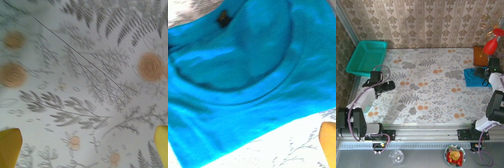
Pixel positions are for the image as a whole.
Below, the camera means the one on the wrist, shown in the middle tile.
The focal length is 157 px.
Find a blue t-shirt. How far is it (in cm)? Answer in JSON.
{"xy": [242, 79], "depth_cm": 16.4}
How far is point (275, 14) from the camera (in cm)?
16.8
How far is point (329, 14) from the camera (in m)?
0.17
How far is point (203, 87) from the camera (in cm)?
17.0
